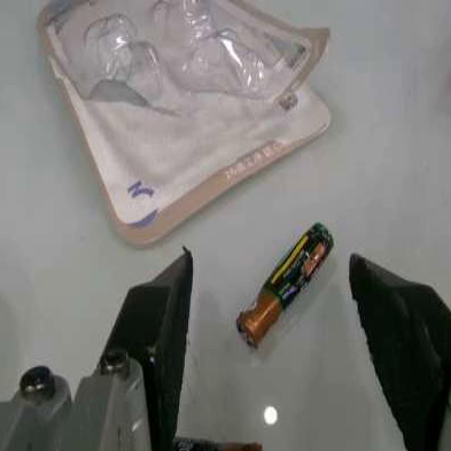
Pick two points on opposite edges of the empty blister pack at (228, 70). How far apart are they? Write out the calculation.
Actual size ≈ 12.1 cm
Opposite edges: (81, 131), (329, 30)
Size in the image = √((329 - 81)² + (131 - 30)²) = 268 px
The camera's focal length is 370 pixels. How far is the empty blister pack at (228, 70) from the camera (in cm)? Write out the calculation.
Distance from the camera = focal length · actual size / size in the image = 370 · 12.1 / 268 = 16.7 cm
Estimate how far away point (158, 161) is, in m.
0.168
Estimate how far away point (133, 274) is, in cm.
14.5
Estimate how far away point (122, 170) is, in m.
0.167
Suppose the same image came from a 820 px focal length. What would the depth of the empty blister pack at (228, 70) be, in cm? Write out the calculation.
Distance from the camera = focal length · actual size / size in the image = 820 · 12.1 / 268 = 37.0 cm
